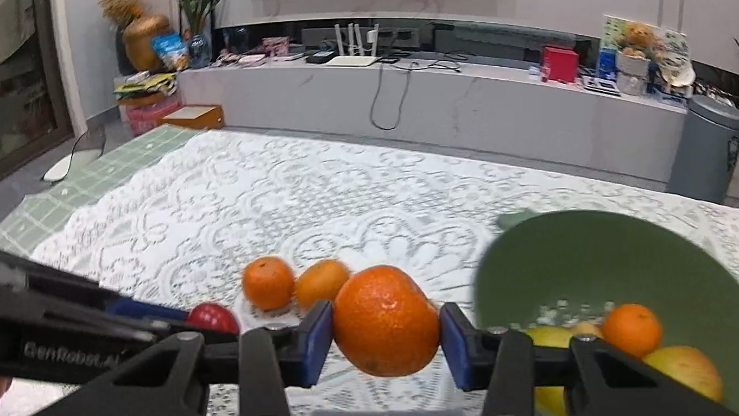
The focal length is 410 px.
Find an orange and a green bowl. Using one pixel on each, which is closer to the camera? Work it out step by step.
Orange: at (386, 320), depth ≈ 12.8 cm
Green bowl: at (665, 251), depth ≈ 25.3 cm
Depths: 12.8 < 25.3
Closer to the camera: orange
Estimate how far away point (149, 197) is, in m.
0.478
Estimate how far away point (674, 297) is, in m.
0.247
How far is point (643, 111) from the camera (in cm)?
128.7
